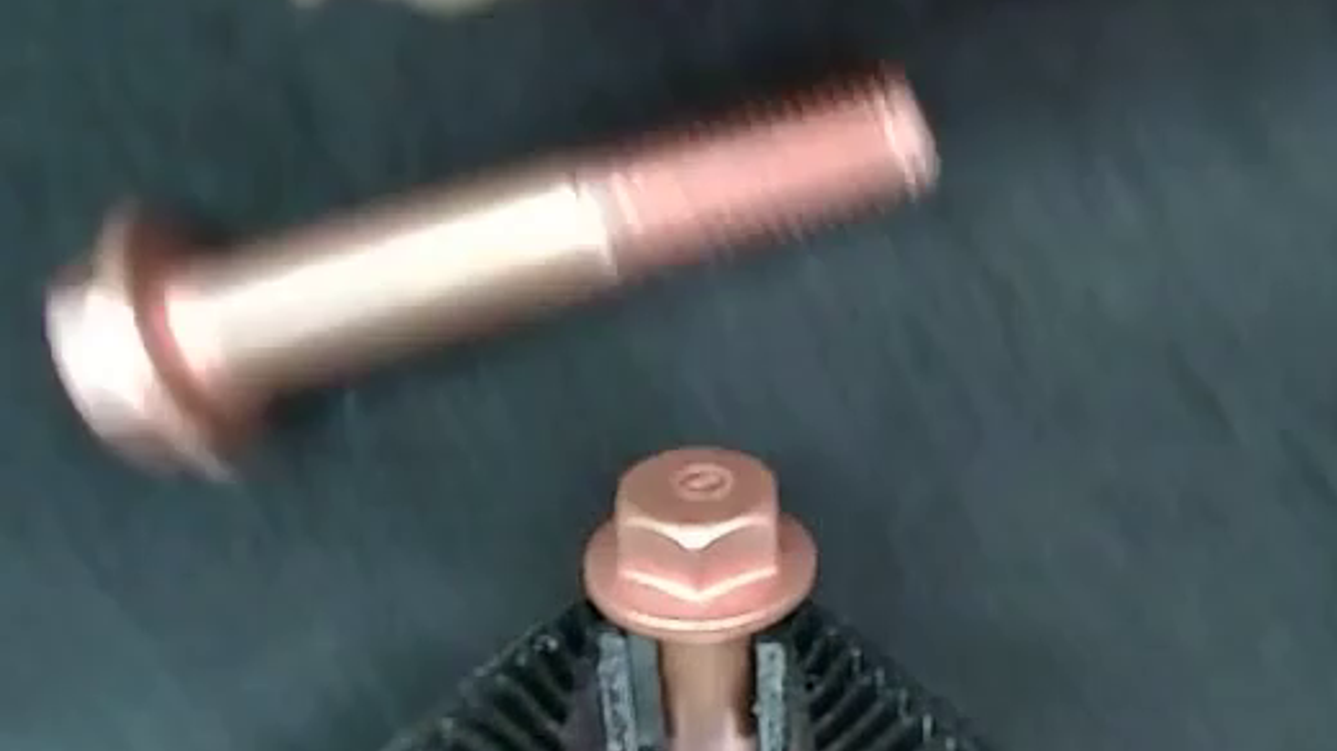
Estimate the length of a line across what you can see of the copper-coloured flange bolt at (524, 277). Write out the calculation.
Actual span: about 6.2 cm
Opposite edges: (56, 362), (810, 226)
Apparent span = sqrt((810 - 56)^2 + (362 - 226)^2) = 766 px
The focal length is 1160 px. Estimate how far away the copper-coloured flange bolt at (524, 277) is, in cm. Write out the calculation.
Depth = focal length * actual span / apparent span = 1160 * 6.2 / 766 = 9.4 cm
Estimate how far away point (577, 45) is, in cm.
9.3
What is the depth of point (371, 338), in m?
0.096
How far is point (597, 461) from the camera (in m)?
0.117
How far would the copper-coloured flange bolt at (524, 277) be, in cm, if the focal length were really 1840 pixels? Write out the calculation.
Depth = focal length * actual span / apparent span = 1840 * 6.2 / 766 = 14.9 cm
